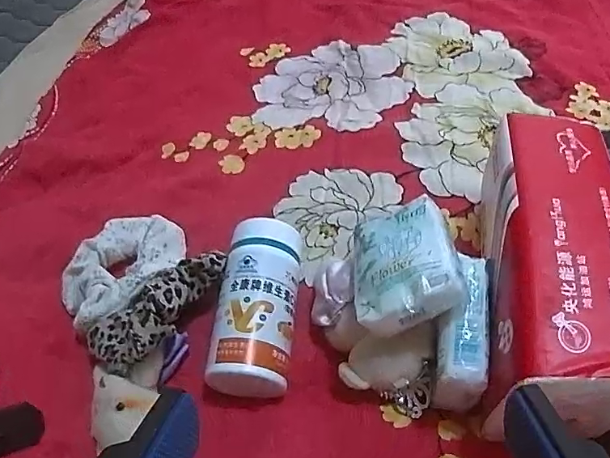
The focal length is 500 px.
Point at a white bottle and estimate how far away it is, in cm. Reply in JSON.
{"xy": [255, 317], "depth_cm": 28.0}
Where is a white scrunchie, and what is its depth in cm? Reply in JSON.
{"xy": [118, 261], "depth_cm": 34.8}
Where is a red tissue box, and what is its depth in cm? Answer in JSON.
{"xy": [569, 269], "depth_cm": 22.5}
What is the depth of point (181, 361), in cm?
30.3
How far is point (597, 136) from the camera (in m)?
0.281
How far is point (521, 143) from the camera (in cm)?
27.5
